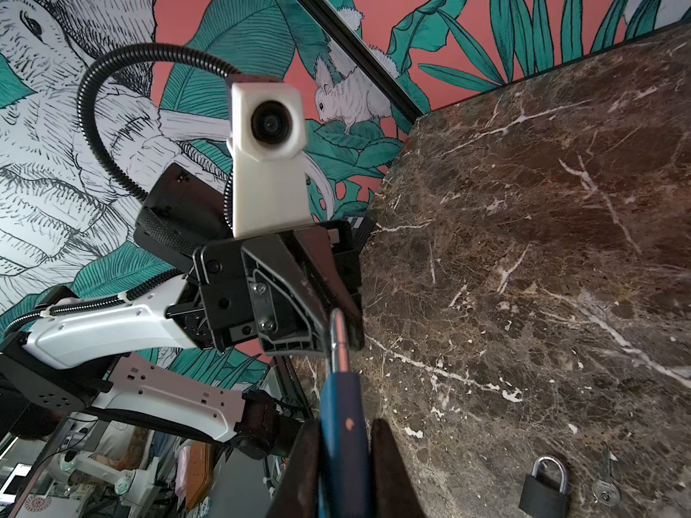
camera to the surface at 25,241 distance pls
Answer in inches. About 22.6in.
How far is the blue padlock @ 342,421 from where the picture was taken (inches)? About 3.1in.
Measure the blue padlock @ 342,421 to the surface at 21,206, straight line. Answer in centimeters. About 81.1cm.
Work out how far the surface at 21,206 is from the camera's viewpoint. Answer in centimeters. About 56.3cm.
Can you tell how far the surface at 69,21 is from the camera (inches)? About 21.4in.
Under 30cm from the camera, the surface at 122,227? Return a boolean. False
